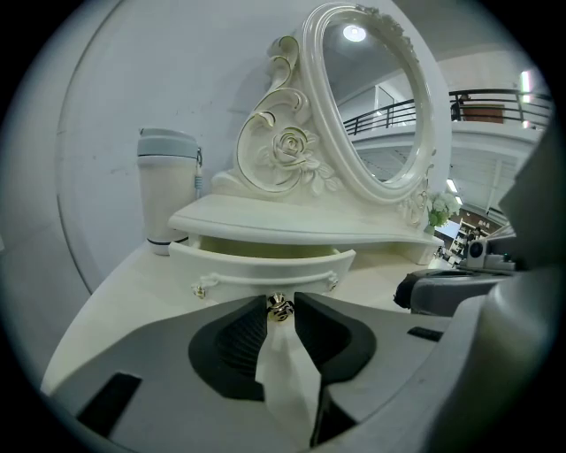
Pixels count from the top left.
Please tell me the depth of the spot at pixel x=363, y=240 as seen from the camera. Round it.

The camera is 15 cm from the spot at pixel x=363, y=240.

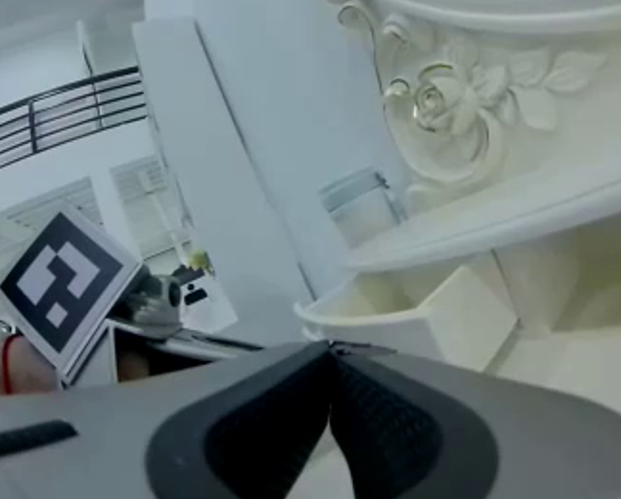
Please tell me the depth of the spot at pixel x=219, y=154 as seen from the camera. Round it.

The camera is 90 cm from the spot at pixel x=219, y=154.

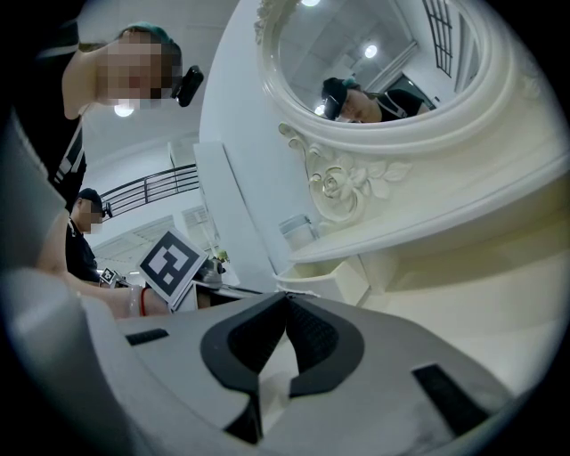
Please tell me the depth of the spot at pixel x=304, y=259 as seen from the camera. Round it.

The camera is 21 cm from the spot at pixel x=304, y=259.

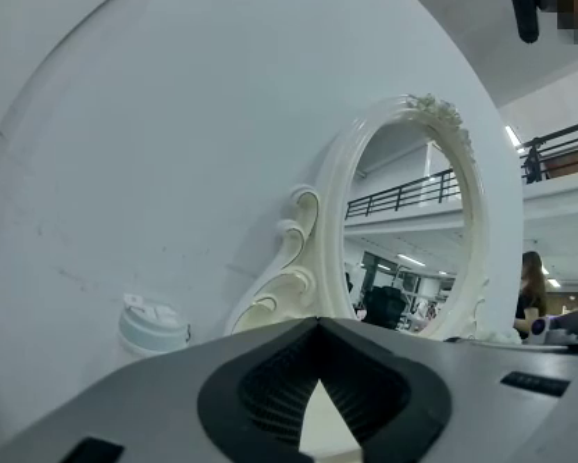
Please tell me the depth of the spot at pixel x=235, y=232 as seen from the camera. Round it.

The camera is 36 cm from the spot at pixel x=235, y=232.

